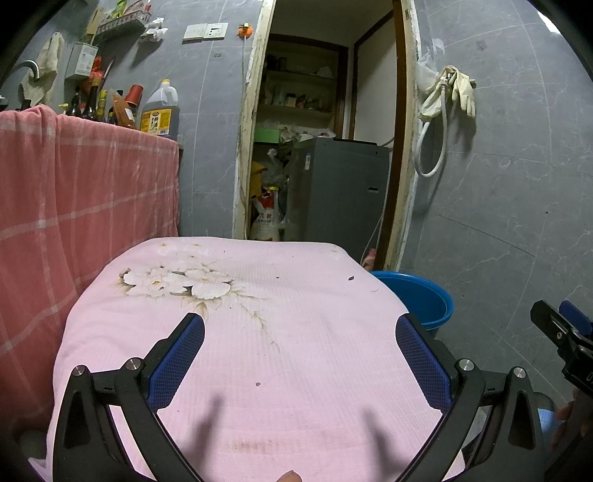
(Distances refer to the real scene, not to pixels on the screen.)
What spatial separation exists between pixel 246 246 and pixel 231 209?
40.4cm

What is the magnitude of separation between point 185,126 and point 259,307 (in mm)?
746

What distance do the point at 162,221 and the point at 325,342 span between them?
566mm

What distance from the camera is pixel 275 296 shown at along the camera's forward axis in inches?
10.54

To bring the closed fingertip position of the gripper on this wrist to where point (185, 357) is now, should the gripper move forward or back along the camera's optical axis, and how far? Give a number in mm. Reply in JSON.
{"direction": "back", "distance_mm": 47}

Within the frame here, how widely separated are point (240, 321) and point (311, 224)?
3.564 feet

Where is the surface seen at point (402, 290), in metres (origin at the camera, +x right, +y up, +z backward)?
(0.294, -0.116, -0.585)

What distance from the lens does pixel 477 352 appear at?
588 millimetres

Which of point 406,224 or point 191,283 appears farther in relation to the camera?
point 406,224

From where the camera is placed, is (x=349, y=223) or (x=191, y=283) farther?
(x=349, y=223)

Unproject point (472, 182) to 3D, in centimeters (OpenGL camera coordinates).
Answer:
(68.0, 25.9, -66.3)

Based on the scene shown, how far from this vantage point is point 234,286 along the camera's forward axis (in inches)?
10.84

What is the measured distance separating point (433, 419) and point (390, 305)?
0.168 m

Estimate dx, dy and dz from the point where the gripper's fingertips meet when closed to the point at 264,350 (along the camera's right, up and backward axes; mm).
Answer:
(-29, -55, -54)

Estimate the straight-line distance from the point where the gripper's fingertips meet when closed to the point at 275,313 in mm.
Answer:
114

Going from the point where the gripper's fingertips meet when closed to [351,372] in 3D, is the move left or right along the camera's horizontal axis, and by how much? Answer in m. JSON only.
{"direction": "right", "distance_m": 0.047}

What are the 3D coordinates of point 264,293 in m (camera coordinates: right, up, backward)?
(-0.040, -0.054, -0.270)

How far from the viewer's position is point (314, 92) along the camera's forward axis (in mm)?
1803

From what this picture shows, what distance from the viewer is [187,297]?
0.793ft

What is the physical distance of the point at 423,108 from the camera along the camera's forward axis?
685 millimetres

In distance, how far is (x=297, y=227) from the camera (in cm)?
145.8

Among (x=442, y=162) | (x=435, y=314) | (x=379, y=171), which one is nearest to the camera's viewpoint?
(x=435, y=314)

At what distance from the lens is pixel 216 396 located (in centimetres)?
13.3

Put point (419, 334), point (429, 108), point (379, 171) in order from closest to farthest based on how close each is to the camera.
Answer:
point (419, 334)
point (429, 108)
point (379, 171)

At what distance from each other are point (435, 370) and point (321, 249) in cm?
39.4

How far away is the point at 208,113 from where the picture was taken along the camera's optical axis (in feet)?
2.169
